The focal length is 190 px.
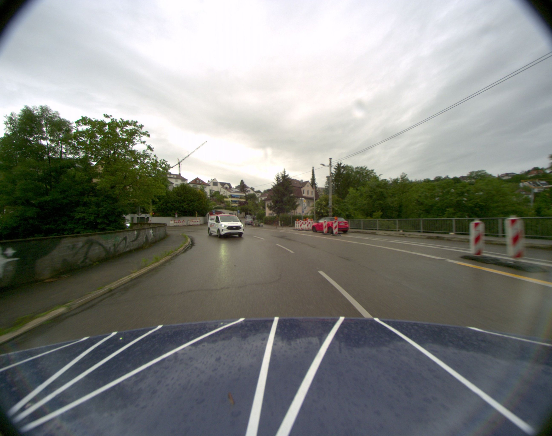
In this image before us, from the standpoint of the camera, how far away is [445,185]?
1220 inches

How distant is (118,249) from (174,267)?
103 inches

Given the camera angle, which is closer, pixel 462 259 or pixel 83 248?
pixel 83 248

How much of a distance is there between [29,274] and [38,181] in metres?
23.4

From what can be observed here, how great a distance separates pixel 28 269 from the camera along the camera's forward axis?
430 cm

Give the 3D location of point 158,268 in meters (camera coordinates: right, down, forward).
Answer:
(-4.10, 1.66, 6.73)

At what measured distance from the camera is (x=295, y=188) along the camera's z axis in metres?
48.5

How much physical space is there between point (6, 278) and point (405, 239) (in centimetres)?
1563

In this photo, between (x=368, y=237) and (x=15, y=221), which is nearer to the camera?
(x=368, y=237)

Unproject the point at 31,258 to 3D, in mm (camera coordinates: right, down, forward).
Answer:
(-5550, 860, 4387)

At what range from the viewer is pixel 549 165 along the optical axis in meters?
8.15

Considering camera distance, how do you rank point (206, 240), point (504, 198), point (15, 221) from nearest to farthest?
point (206, 240) < point (15, 221) < point (504, 198)

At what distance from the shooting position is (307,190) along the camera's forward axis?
169ft

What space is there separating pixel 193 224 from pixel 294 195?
77.4 ft

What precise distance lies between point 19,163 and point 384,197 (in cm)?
4953

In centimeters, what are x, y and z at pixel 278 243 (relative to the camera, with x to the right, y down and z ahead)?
(11, 147, 1196)

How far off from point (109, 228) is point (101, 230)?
1.30 metres

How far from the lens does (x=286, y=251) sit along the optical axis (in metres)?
9.26

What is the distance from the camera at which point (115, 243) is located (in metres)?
7.43

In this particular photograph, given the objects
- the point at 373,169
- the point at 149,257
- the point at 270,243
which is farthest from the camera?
the point at 373,169

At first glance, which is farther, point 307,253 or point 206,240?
point 206,240

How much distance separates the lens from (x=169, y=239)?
1487 centimetres

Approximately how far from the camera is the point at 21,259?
422cm
